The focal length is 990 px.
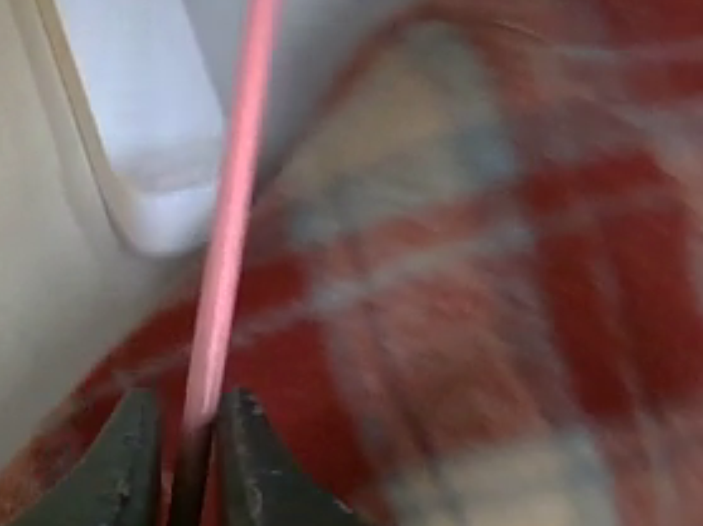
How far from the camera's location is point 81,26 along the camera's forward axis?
218 millimetres

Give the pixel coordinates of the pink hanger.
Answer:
(248, 117)

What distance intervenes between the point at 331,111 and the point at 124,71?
50 millimetres

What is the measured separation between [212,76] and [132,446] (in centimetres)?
14.3

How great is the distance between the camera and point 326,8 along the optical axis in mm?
258

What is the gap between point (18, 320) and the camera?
21.7cm

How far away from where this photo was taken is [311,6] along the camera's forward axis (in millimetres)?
257

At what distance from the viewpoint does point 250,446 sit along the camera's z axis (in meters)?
0.12

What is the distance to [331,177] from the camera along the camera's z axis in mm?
225

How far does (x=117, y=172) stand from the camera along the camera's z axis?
0.21 m

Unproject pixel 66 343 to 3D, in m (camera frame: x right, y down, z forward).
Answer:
(-0.065, 0.018, 0.220)

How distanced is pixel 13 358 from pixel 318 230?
0.244 ft

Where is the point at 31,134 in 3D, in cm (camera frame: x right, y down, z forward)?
(-7.6, -3.1, 22.7)

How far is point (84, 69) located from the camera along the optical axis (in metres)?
0.22
